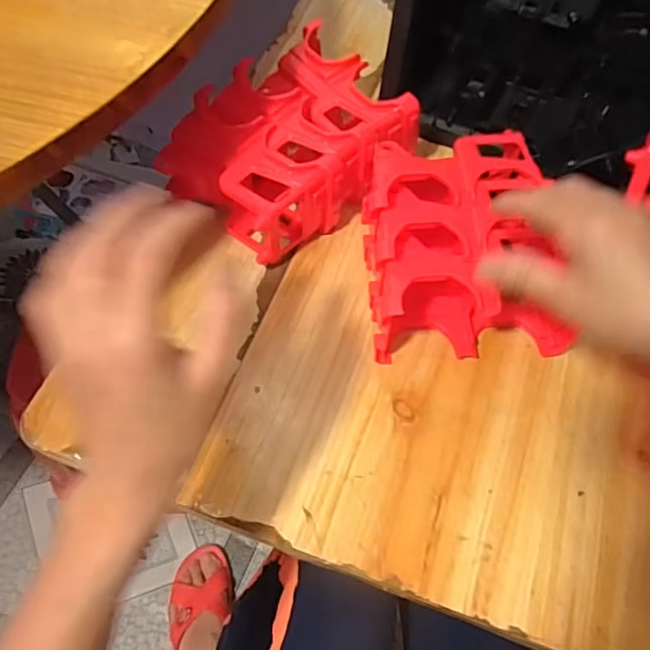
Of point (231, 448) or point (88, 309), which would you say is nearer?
point (88, 309)

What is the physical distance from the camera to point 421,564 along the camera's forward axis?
1.201 feet

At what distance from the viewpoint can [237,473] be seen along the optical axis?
0.390 meters

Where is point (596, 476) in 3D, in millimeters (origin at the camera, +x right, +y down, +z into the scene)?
(203, 113, 403)

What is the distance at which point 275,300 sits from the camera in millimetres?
462

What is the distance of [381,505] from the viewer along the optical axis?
384 millimetres

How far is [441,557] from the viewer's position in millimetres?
370

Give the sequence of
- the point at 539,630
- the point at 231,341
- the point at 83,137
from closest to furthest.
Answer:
the point at 83,137 → the point at 539,630 → the point at 231,341

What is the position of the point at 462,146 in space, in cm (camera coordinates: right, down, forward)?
(11.6, -15.0, 45.6)

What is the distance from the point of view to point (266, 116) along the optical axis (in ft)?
1.530

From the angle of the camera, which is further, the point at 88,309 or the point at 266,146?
the point at 266,146

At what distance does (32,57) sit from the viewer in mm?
326

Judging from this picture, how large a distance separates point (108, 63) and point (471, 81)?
0.365m

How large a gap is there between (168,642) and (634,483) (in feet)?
2.291

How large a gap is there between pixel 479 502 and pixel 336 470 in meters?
0.105

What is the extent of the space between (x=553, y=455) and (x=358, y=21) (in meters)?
0.556

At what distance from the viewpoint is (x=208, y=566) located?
825 millimetres

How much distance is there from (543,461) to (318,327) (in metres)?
0.204

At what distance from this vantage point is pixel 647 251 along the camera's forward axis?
10.63 inches

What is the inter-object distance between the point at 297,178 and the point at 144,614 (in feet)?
2.338

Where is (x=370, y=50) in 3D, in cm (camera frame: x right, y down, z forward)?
(5.3, -31.7, 62.8)

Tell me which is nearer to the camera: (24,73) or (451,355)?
(24,73)

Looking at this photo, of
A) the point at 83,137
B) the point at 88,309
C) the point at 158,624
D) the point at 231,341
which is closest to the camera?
the point at 88,309
